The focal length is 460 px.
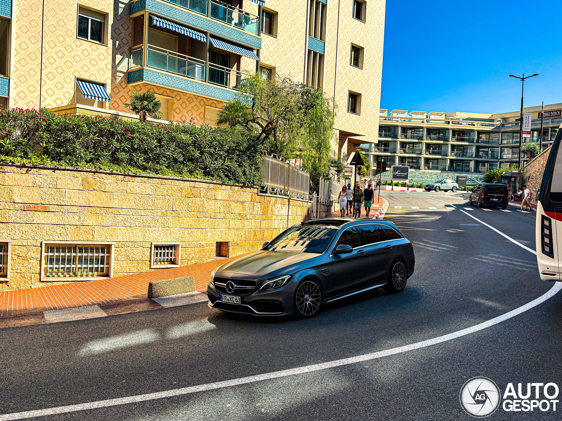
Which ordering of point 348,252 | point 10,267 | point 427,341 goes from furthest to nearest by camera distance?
point 10,267, point 348,252, point 427,341

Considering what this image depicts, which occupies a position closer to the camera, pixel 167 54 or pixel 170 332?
pixel 170 332

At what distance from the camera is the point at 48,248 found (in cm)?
1001

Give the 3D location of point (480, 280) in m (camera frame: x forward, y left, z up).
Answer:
(9.86, -4.31, -1.52)

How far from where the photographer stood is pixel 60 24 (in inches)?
711

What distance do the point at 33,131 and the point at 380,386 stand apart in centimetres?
935

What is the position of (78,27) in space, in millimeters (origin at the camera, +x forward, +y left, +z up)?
(18797, 8323, 7555)

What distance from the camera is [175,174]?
12.3 m

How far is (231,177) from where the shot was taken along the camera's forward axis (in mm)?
13914

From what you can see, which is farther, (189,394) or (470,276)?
(470,276)

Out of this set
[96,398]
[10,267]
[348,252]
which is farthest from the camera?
[10,267]

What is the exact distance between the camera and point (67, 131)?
10.6 m

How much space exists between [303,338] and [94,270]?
21.3 feet

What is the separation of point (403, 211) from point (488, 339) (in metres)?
25.8

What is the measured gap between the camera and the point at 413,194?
184 ft

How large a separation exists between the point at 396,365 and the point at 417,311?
2565mm

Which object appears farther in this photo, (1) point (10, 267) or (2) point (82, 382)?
(1) point (10, 267)

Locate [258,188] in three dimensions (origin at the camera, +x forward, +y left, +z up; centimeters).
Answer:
(1459, 72, 70)

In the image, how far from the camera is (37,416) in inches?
153

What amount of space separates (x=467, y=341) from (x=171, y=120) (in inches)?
687

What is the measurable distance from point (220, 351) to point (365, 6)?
3385cm

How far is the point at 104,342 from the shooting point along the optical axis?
20.0ft

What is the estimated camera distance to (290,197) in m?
17.3
